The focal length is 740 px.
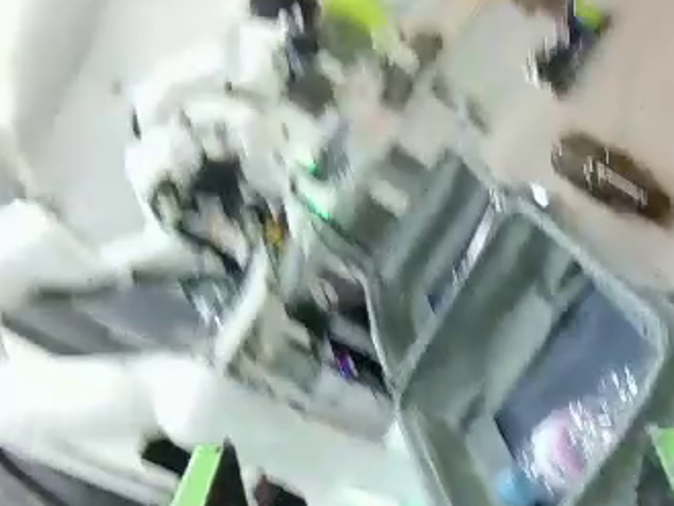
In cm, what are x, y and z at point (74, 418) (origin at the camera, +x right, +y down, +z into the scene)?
(-33.8, 20.8, 89.5)

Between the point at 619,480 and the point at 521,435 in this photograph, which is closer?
the point at 619,480

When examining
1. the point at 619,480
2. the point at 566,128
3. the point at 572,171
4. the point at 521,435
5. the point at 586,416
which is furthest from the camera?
the point at 566,128

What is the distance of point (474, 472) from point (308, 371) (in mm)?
2017

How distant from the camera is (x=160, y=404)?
36.92 inches

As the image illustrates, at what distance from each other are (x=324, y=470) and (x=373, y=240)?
1.467 metres

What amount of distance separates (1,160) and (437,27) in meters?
3.508

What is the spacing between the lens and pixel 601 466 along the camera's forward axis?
383 mm

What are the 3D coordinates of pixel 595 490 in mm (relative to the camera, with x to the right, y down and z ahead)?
(144, 136, 389)

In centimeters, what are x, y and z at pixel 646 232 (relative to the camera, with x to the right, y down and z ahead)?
(26.6, -1.8, 60.4)

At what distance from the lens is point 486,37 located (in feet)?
7.399

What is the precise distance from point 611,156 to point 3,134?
181.78 inches

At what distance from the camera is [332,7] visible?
5261 millimetres

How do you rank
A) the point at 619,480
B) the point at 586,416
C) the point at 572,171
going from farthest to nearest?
the point at 572,171 > the point at 586,416 > the point at 619,480

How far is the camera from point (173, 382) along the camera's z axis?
94.9cm

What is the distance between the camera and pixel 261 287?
249.1cm

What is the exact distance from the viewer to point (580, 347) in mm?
600

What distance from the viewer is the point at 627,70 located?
0.776m

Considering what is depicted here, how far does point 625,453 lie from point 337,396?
87.60 inches

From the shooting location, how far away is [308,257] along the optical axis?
94.03 inches

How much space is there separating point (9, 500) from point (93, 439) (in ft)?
9.739

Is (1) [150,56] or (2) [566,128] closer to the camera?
(2) [566,128]

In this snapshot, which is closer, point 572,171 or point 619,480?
point 619,480
